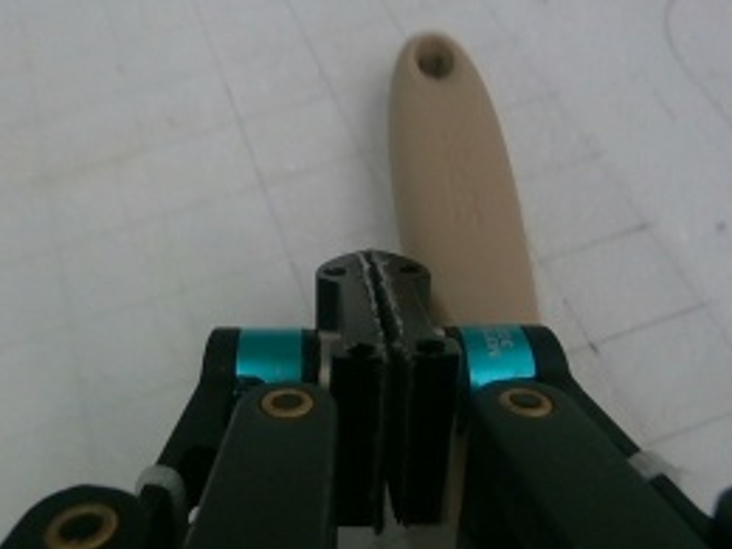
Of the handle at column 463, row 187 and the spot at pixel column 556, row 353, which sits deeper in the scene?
the handle at column 463, row 187

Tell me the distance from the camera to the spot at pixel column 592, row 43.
15.5 centimeters

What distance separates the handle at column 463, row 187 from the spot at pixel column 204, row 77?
7.9 centimeters

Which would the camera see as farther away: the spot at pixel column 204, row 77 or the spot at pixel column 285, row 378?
the spot at pixel column 204, row 77

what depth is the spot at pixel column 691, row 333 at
12.0 centimeters

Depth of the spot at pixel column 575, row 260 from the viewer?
12.6 centimeters

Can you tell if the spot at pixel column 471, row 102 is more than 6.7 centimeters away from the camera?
yes

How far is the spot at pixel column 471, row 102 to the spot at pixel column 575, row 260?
3.8 centimeters

